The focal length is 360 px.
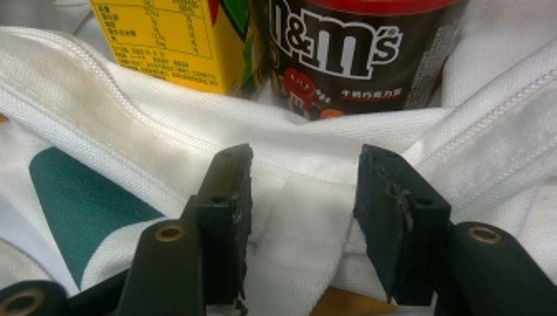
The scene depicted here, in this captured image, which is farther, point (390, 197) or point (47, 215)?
point (47, 215)

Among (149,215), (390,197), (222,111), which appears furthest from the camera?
(222,111)

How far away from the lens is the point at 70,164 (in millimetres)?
107

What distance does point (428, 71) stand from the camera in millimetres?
118

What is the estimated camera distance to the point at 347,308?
0.338 ft

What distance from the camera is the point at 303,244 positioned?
0.088m

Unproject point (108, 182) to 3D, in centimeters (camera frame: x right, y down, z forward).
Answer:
(-5.1, 0.7, 10.5)

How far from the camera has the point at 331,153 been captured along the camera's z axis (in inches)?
4.50

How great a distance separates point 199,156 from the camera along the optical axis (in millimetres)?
117

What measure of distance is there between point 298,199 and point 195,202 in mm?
39

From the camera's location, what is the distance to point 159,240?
0.063 metres

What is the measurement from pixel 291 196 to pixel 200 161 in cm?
3.2

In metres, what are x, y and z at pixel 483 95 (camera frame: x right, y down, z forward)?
(0.060, -0.018, 0.106)

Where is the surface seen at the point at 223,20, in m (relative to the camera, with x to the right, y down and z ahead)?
(-0.016, -0.041, 0.108)

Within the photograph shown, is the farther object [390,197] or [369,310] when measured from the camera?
[369,310]

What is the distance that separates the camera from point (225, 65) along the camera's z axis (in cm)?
11.5

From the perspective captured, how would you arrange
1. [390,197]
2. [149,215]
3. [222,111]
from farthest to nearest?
1. [222,111]
2. [149,215]
3. [390,197]

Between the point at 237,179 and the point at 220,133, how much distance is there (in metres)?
0.044

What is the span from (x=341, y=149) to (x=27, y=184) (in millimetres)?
109

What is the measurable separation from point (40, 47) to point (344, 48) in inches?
3.71

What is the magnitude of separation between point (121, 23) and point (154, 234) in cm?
7.6

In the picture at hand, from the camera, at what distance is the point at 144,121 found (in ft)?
0.394

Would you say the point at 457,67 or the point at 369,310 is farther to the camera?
the point at 457,67
